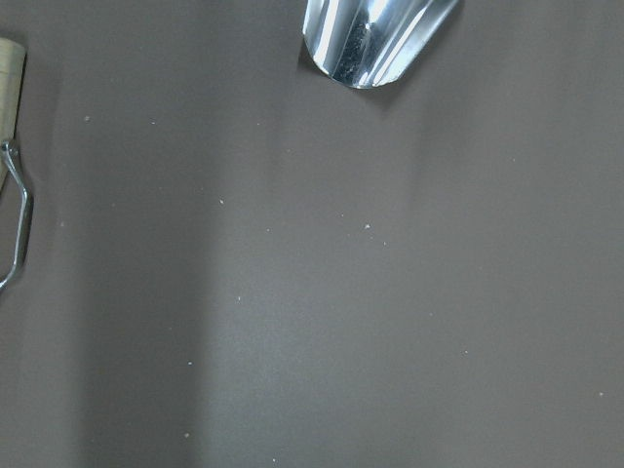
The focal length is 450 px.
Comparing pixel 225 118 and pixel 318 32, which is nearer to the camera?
pixel 318 32

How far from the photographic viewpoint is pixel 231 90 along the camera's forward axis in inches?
11.87

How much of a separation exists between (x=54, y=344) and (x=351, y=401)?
0.218 metres

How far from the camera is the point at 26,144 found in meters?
0.299

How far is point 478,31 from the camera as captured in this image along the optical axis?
0.998ft

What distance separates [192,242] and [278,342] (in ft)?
0.311

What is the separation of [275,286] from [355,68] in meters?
0.157

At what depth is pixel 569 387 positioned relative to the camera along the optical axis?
344mm

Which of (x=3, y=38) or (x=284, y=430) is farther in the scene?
(x=284, y=430)

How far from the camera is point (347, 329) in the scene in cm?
32.8

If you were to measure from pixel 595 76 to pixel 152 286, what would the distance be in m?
0.342

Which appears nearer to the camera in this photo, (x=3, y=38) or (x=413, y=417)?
(x=3, y=38)

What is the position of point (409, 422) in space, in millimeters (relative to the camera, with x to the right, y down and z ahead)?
(72, 144, 341)

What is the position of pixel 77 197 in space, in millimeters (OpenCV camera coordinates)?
(-160, -24, 305)

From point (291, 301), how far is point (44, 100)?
0.698 ft

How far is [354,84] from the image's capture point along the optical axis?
0.974 ft

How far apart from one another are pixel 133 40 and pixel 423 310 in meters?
0.272

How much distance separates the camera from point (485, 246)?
0.325m

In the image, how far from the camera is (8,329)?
1.034 ft

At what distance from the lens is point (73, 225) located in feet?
1.010

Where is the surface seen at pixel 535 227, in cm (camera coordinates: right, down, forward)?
(16.0, -0.4, 32.5)
